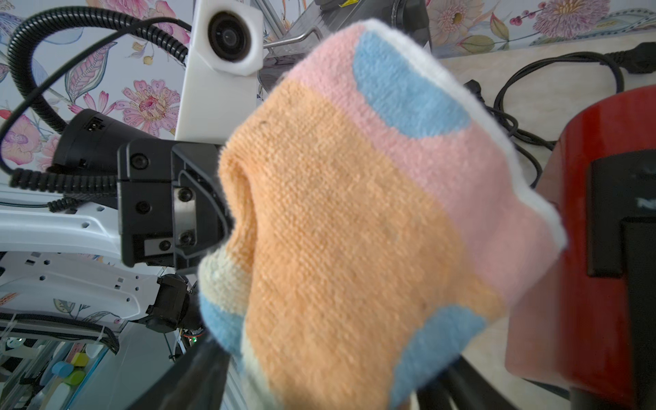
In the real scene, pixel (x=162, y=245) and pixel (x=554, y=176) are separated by 29.4 centimetres, point to point.
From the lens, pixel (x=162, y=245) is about 12.4 centimetres away.
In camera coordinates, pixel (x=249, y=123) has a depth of 6.3 centimetres.
